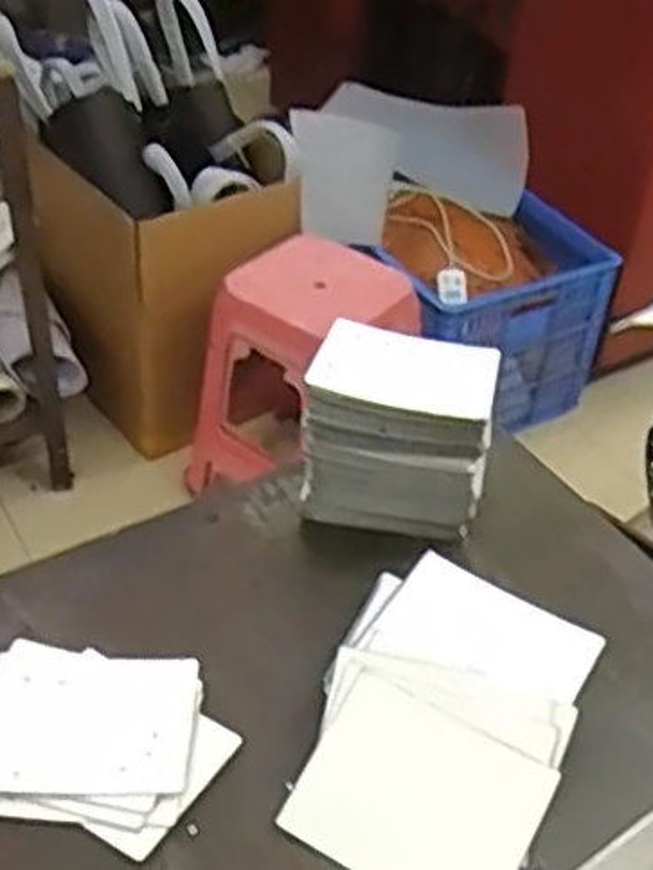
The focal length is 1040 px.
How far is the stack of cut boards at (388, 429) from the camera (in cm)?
63.2
